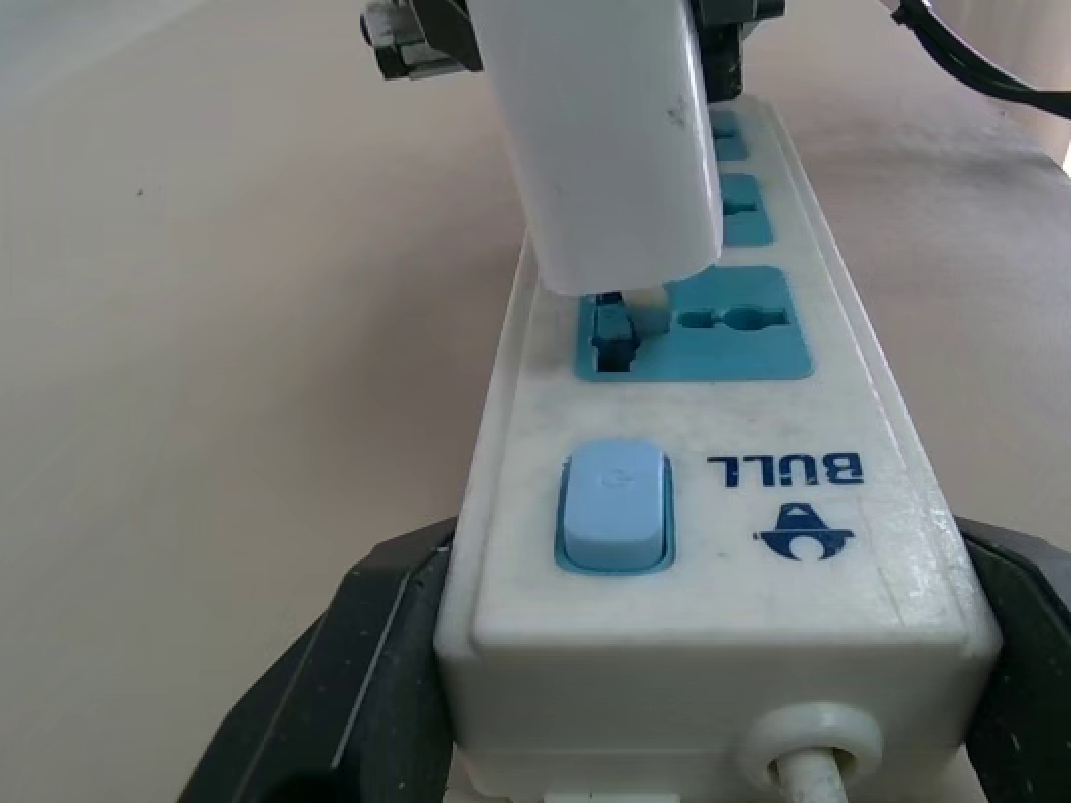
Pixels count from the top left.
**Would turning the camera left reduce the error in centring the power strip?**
no

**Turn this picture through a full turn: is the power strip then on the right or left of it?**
right

